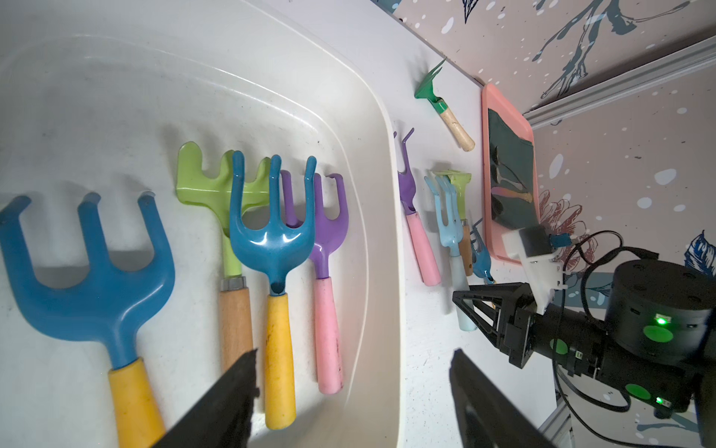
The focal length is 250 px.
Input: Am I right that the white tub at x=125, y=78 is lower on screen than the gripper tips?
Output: no
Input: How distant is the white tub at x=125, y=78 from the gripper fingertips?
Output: 25 cm
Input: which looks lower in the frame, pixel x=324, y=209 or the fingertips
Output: the fingertips
